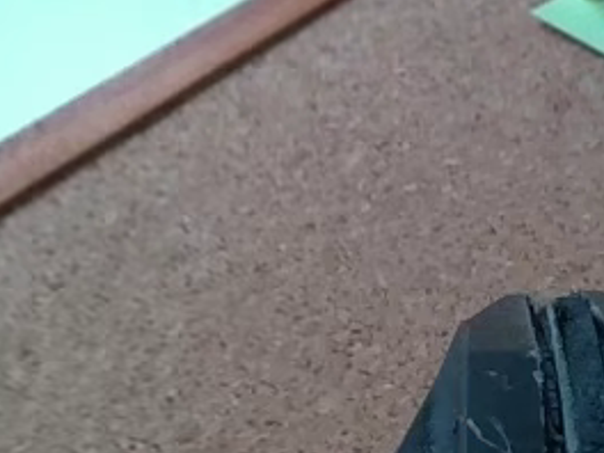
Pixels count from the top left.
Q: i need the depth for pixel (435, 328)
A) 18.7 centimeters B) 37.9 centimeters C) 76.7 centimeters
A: A) 18.7 centimeters
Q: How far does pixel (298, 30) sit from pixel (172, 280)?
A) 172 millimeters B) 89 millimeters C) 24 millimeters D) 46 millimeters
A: B) 89 millimeters
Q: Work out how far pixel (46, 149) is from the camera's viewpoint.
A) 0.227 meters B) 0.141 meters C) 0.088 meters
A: A) 0.227 meters
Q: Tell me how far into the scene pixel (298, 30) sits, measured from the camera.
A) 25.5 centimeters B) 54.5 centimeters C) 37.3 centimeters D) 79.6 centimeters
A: A) 25.5 centimeters
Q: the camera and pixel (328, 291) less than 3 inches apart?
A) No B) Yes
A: A) No
